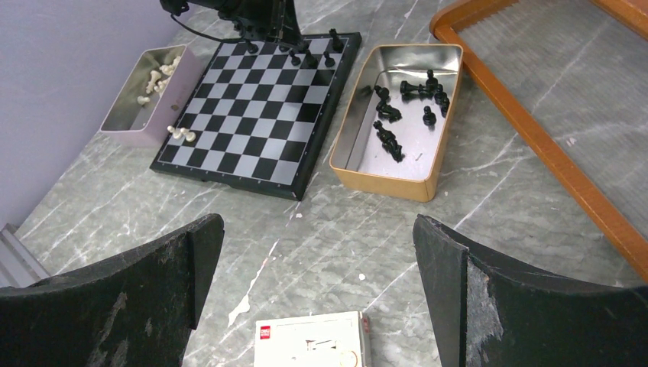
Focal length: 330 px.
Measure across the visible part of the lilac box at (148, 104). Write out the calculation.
Physical size ≈ 21.2 cm
Edge pixels: (126, 144), (182, 45)
Size in pixels = √((182 - 126)² + (144 - 45)²) = 114 px
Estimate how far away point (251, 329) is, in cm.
37.4
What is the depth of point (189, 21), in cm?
73.8
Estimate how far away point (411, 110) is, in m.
0.432
